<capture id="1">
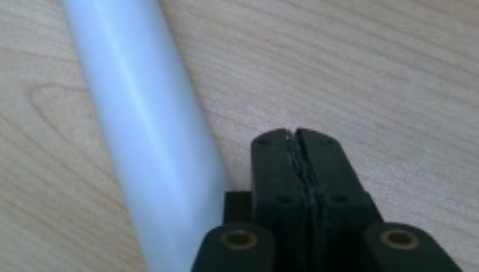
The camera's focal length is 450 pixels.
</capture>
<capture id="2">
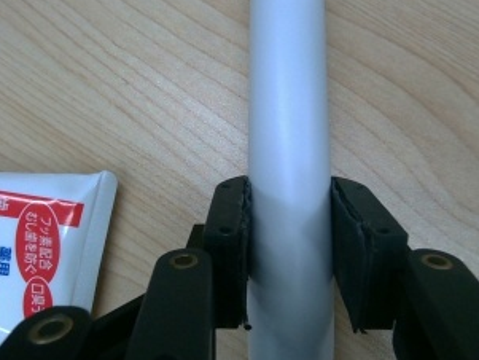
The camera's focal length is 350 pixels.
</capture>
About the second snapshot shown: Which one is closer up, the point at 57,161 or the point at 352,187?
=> The point at 352,187
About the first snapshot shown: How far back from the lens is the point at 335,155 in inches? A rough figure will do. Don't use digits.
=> Four inches
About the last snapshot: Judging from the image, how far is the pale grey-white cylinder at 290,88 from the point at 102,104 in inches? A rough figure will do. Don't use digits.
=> Three inches
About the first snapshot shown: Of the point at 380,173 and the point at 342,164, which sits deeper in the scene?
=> The point at 380,173
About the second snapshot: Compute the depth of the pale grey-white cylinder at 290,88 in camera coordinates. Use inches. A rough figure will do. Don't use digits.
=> Four inches
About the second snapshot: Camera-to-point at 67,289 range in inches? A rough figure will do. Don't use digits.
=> Four inches
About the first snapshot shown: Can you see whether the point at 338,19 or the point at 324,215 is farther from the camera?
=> The point at 338,19
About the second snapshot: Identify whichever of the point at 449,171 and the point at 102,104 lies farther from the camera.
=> The point at 102,104
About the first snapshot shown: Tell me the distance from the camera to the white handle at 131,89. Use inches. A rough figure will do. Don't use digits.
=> Five inches
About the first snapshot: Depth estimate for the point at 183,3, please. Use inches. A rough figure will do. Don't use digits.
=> Five inches
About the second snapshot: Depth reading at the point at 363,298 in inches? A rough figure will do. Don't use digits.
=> Three inches
